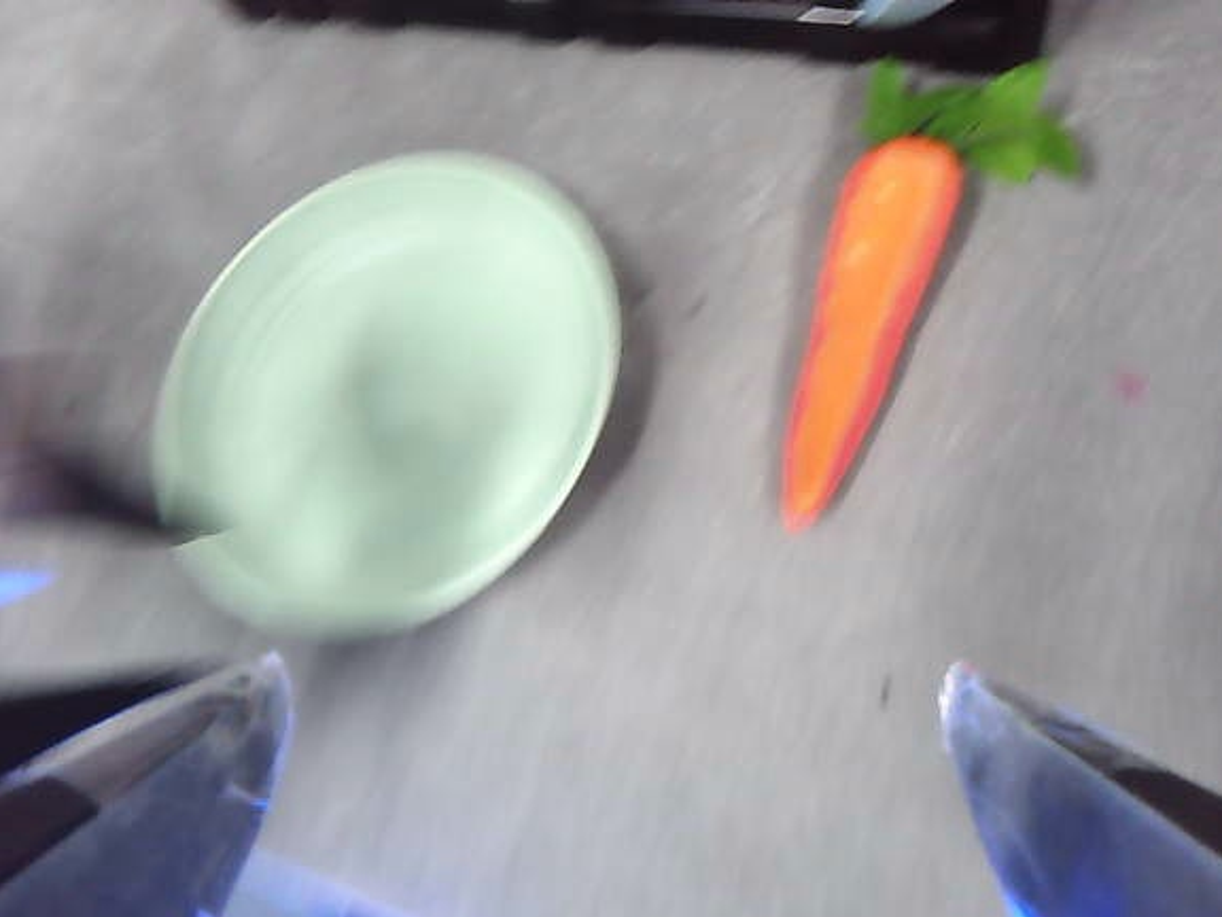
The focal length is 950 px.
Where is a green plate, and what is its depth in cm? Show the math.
Position in the image: (385, 391)
Endpoints: (200, 584), (576, 208)
Size in pixels = √((576 - 200)² + (584 - 208)²) = 532 px
Actual size ≈ 22.7 cm
Distance from the camera = focal length × actual size / size in pixels = 950 × 22.7 / 532 = 40.5 cm
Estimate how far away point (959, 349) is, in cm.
35.1
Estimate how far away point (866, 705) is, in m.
0.323
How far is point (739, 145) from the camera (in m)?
0.403
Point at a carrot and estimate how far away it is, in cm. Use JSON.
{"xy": [873, 319], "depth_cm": 33.9}
